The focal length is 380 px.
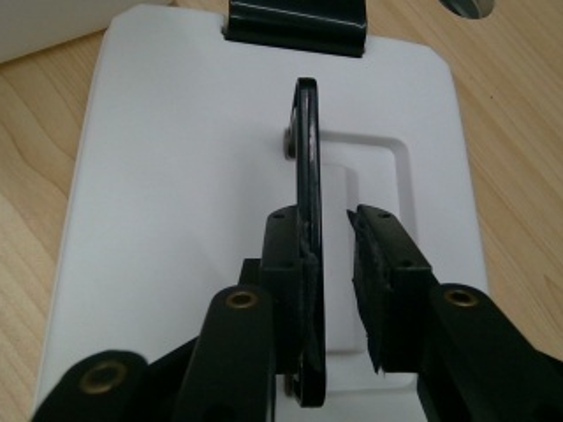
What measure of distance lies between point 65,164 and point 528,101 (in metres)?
0.269

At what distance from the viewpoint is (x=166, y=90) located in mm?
180

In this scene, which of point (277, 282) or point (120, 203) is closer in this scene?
point (277, 282)

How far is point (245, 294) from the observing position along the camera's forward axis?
0.244 ft

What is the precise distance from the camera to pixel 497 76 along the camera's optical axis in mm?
240

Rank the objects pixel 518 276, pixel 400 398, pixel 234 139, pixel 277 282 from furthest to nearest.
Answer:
pixel 518 276
pixel 234 139
pixel 400 398
pixel 277 282

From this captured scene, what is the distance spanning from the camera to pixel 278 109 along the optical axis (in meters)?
0.188

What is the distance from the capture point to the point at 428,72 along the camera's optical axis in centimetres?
21.3

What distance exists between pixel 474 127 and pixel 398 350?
7.44 inches

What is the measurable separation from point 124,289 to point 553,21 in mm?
328

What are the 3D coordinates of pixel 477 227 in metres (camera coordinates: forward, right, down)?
(0.189, 0.099, 0.008)

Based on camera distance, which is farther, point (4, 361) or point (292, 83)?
point (292, 83)

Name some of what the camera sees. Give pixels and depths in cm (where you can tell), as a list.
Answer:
- thin black handle (308, 176)
- black latch (294, 23): 18.9 cm

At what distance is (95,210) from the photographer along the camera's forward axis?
6.20 inches

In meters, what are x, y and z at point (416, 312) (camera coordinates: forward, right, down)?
(0.077, 0.028, 0.021)

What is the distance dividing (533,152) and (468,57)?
73 millimetres

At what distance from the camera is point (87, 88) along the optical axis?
191 mm

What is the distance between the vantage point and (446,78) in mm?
215
